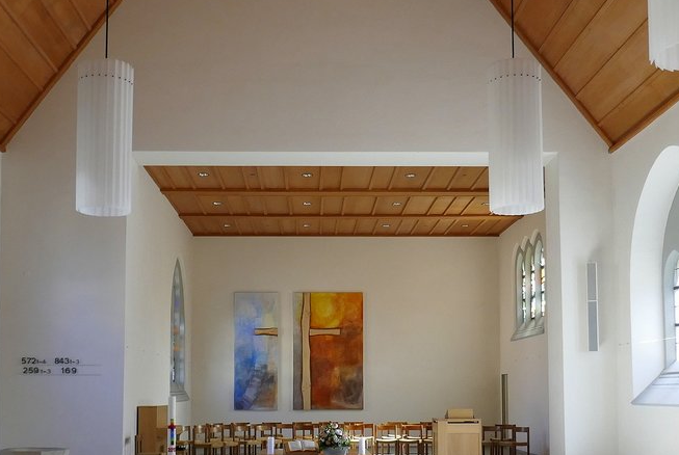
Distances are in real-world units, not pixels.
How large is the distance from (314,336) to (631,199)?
11469 millimetres

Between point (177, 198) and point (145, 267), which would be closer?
point (145, 267)

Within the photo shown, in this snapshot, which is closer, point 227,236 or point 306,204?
point 306,204

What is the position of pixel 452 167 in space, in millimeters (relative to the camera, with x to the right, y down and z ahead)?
(1873, -986, 17179)

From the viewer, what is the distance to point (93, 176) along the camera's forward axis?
1066 cm

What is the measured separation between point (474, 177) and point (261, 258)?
25.4 feet

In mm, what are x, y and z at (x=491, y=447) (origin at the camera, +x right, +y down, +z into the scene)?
(2770, 4014, 18833)

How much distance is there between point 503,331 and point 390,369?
2.78m

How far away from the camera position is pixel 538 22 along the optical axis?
45.8 feet

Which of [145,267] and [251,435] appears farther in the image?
[251,435]

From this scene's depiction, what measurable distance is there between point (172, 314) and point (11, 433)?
21.4ft

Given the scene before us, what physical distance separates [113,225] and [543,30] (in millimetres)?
6459

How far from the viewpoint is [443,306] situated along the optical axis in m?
24.4

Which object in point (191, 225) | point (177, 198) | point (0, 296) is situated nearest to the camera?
point (0, 296)

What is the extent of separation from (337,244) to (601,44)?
12413 millimetres

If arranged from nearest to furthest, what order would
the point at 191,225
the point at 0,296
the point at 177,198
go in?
the point at 0,296, the point at 177,198, the point at 191,225

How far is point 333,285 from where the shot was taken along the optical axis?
79.8 feet

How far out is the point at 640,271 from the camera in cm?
1399

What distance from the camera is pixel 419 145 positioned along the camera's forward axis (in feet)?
47.1

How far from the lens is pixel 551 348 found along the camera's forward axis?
1517 centimetres

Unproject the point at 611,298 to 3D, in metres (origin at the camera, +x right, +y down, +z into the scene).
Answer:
(3.84, 1.01, 14.63)

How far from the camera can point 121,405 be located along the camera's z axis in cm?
1410

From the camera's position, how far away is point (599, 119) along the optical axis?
14.6 m
